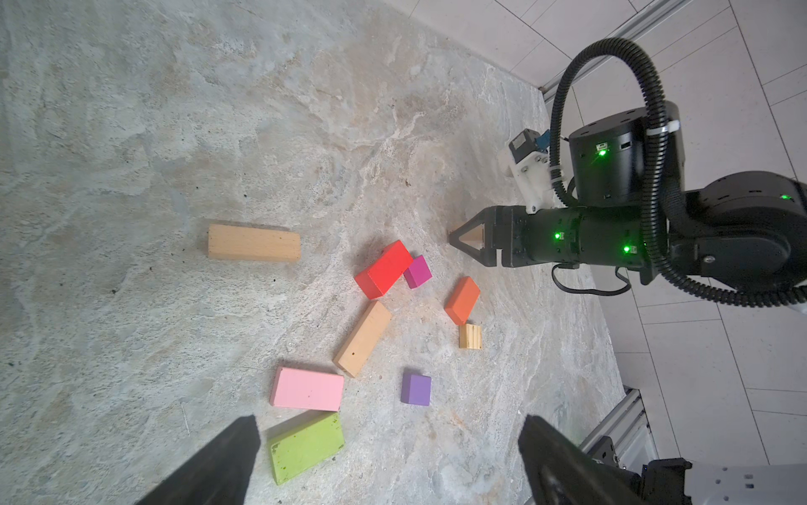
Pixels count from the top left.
> are my fingertips left of the pink rectangle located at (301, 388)?
[a] No [b] Yes
a
> If the fingertips moved straight toward the lime green block located at (312, 442) and could travel 40 centimeters, would they reach it?
[a] Yes [b] No
a
